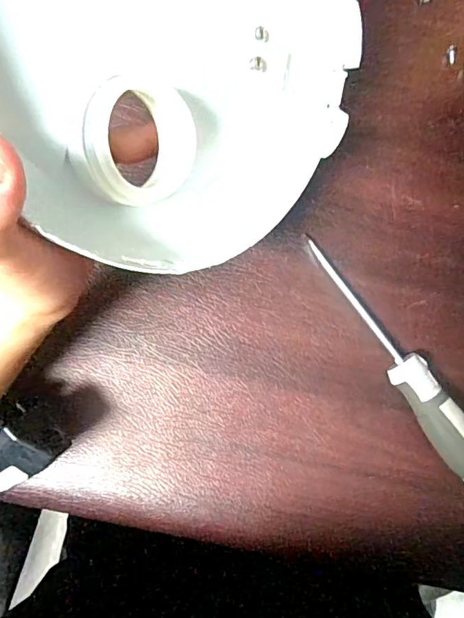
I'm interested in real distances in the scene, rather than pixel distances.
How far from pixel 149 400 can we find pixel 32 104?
188 mm

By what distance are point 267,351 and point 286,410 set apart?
0.040 meters

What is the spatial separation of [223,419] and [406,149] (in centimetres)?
21.8

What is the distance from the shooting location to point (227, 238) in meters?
0.225

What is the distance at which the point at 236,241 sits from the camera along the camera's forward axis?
0.225 meters

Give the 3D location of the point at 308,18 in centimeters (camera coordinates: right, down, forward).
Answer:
(3.7, -13.8, 23.9)

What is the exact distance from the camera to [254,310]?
1.028 feet

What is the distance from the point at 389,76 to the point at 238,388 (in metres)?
0.234

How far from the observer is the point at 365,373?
1.019 feet

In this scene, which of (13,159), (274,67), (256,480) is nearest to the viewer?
(13,159)

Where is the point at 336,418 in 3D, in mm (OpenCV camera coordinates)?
(68, 72, 308)

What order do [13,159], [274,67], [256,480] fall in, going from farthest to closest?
1. [256,480]
2. [274,67]
3. [13,159]

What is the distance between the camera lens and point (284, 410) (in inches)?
12.10

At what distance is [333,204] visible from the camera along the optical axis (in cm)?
32.6

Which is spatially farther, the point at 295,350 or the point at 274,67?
the point at 295,350

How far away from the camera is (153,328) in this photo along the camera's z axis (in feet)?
1.016

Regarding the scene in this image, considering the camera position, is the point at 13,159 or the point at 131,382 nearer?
the point at 13,159

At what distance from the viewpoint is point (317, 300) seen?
317mm

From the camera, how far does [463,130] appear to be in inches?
13.00

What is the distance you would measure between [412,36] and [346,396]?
0.249 m

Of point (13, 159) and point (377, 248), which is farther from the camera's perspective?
point (377, 248)

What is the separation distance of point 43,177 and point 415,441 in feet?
0.852

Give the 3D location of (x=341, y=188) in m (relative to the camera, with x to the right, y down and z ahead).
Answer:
(0.073, -0.079, 0.328)
